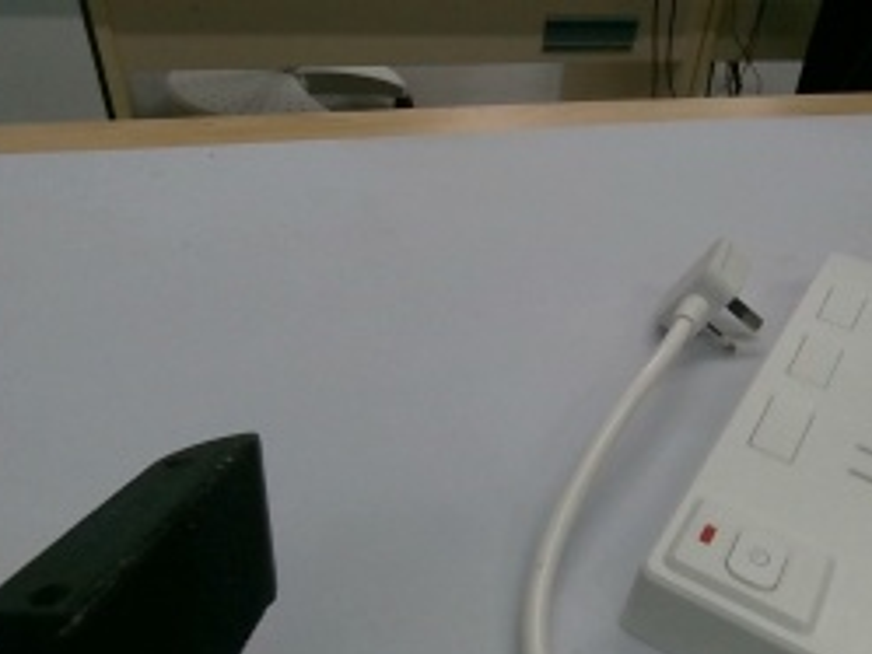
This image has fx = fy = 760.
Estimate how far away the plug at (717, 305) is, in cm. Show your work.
True size ~ 3.7 cm
Edges: (685, 273), (749, 337)
Size in pixels = sqrt((749 - 685)**2 + (337 - 273)**2) = 91 px
Distance from the camera = focal length * true size / size in pixels = 760 * 3.7 / 91 = 30.9 cm
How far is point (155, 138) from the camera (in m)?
0.45
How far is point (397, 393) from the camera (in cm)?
26.7
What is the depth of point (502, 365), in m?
0.29
